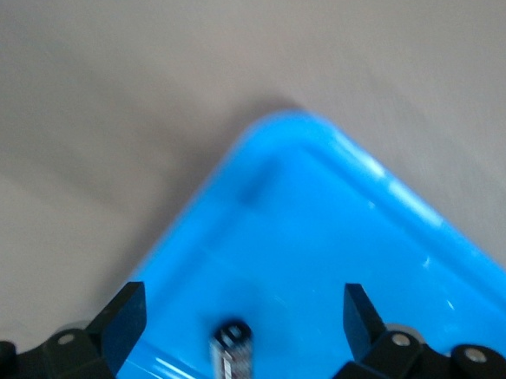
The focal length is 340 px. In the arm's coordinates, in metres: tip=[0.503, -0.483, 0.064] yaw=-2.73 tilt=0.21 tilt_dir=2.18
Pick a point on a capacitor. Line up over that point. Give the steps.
Capacitor: pixel (231, 340)
Spot straight below the gripper: (246, 239)
Offset right in the image ≈ -0.013 m
Offset up in the image ≈ -0.072 m
Image right, in the arm's axes = (cos(yaw), sin(yaw)) = (cos(-2.73), sin(-2.73)) = (-0.916, -0.400)
Image up, in the arm's axes = (-sin(yaw), cos(yaw)) = (0.400, -0.916)
Move = offset right * image right + offset up * image up = -0.013 * (-0.916, -0.400) + (-0.072) * (0.400, -0.916) = (-0.017, 0.071) m
New position = tip + move = (0.503, -0.483) + (-0.017, 0.071) = (0.486, -0.412) m
Length of the move = sqrt((-0.017)^2 + 0.071^2) = 0.073 m
Lined up before moving (within 0.02 m)? 0.073 >= 0.02, so no
